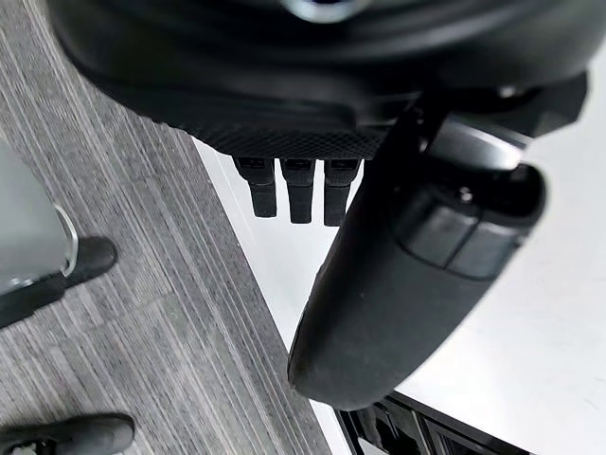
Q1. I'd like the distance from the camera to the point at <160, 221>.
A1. 53.4 centimetres.

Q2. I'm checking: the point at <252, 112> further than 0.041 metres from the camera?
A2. Yes.

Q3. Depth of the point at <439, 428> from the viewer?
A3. 30.1 centimetres.

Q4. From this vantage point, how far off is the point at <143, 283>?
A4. 51.2 centimetres.

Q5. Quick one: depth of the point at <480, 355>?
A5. 21.8 centimetres.

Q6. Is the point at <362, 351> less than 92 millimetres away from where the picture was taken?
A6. Yes.

